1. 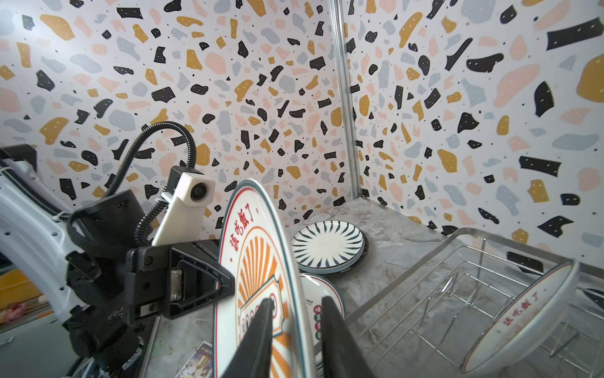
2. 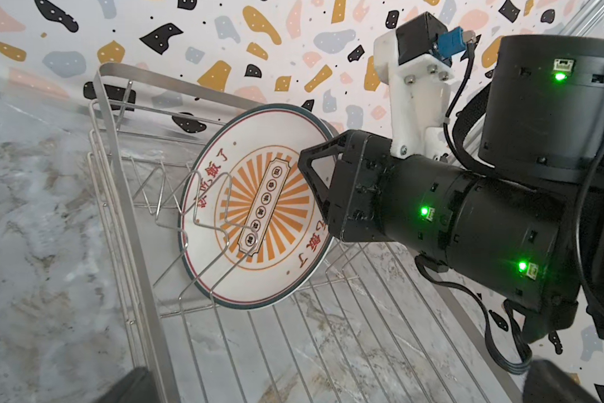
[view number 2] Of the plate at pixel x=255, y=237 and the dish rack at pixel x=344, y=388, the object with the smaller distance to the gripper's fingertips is the plate.
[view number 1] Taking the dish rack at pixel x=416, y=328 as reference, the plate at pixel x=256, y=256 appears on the left side in the photo.
